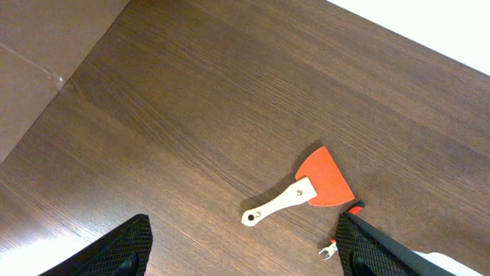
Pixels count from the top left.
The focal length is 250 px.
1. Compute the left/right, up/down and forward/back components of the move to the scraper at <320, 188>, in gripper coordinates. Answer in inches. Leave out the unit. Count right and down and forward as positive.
[4.9, 7.2, 10.4]
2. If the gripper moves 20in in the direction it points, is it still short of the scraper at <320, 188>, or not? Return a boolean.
False
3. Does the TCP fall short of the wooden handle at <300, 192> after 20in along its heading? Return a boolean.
False
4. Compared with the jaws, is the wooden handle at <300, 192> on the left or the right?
right
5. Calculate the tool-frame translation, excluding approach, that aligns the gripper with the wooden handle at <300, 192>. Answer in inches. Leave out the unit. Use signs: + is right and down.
[3.5, 7.4]
